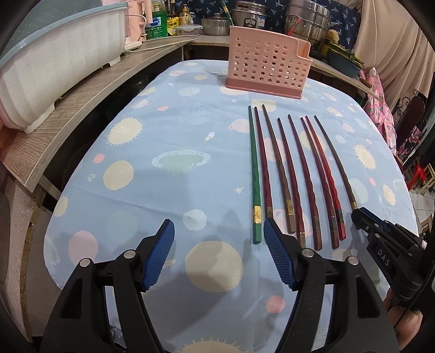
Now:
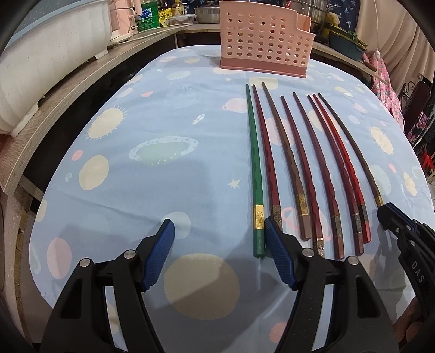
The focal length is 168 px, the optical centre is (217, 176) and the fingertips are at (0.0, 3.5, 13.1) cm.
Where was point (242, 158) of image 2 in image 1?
[245, 171]
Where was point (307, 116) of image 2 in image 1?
[298, 137]
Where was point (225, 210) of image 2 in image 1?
[231, 209]
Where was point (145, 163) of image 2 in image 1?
[167, 170]
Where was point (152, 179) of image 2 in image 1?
[174, 184]
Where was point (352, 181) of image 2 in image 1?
[332, 191]
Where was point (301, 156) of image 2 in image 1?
[290, 171]
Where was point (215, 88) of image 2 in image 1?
[222, 108]
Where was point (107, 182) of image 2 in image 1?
[133, 184]
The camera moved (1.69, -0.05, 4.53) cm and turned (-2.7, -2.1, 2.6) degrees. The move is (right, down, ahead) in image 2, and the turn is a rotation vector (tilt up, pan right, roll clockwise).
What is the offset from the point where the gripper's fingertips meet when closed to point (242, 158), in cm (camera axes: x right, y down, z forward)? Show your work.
In image 1: (245, 171)
Lens distortion: small
With the camera's turn undone = (245, 171) rotated by (2.7, 2.1, -2.6) degrees = (251, 162)
Parallax in x = 251 - 242 = 9 px, too small to triangulate
Depth ≈ 15.6 cm
Right of the camera = (x - centre x) · depth / focal length = (242 - 217) · 15.6 / 168 = 2.3 cm
Down from the camera = (y - centre y) · depth / focal length = (158 - 176) · 15.6 / 168 = -1.7 cm
From the fingertips = (right, down, depth) - fingertips = (2.3, -1.7, 15.6) - (0.0, 3.5, 13.1) = (2.3, -5.2, 2.5) cm
Between the fingers? no
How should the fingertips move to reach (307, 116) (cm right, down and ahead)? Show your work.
In image 1: (298, 137)
Lens distortion: too large to triangulate
Depth ≈ 19.3 cm
Right of the camera ≈ 12.1 cm
Down from the camera ≈ -8.1 cm
From the fingertips = (right, down, depth) - fingertips = (12.1, -8.1, 19.3) - (0.0, 3.5, 13.1) = (12.1, -11.6, 6.2) cm
Between the fingers? no
